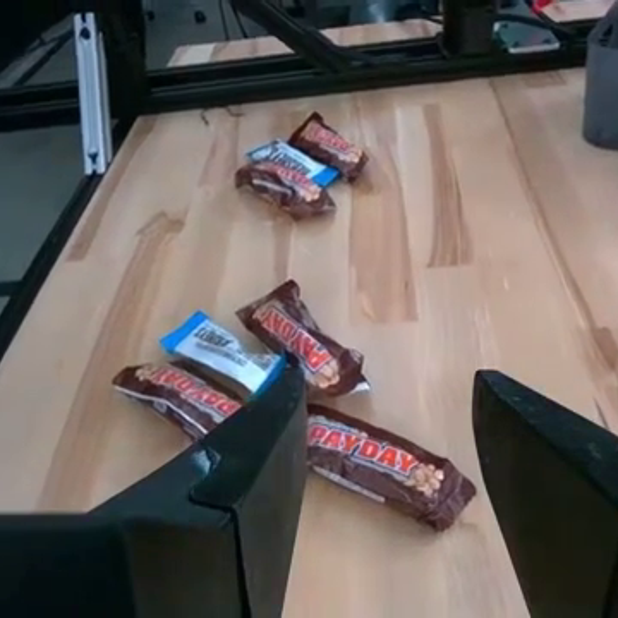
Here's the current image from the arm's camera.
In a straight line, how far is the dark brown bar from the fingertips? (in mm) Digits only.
163

